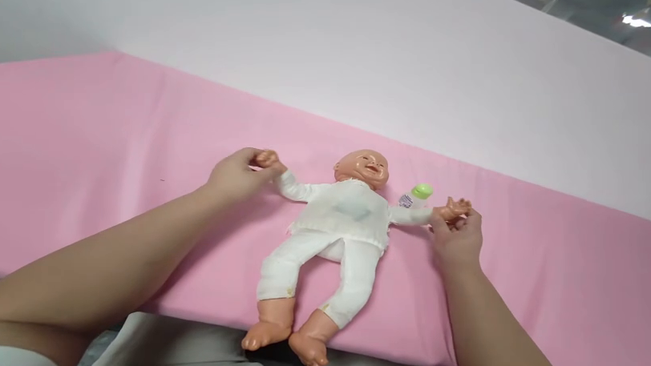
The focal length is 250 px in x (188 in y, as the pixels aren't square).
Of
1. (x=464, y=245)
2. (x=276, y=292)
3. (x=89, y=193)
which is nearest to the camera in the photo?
(x=276, y=292)

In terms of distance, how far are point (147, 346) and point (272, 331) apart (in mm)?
242

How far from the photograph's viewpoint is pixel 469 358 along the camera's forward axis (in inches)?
11.35

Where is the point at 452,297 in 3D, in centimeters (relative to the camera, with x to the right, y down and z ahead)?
(19.7, 23.4, 34.9)

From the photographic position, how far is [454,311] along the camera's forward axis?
1.115ft

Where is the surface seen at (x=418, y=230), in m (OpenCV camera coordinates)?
(0.194, 0.132, 0.493)

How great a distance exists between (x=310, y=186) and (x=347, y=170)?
3.42 inches

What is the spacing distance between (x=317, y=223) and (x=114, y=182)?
35.6cm

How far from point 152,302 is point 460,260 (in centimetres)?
42.7

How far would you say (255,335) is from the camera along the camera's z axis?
261 mm

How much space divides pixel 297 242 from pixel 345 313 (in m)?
0.14

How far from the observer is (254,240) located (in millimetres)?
404

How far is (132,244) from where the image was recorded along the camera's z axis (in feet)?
0.96

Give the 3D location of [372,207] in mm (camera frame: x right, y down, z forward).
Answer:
(87, 61, 447)

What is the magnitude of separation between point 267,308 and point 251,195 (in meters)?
0.20

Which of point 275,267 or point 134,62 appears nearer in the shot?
point 275,267

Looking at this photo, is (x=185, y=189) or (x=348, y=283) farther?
(x=185, y=189)

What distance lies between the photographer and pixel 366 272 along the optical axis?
1.097 feet

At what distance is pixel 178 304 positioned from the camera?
309 millimetres

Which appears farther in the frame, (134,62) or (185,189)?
(134,62)

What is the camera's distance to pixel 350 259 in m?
0.34

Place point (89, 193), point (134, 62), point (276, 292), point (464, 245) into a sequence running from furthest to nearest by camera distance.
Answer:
point (134, 62) → point (89, 193) → point (464, 245) → point (276, 292)

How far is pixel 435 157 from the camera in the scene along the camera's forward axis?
840 millimetres
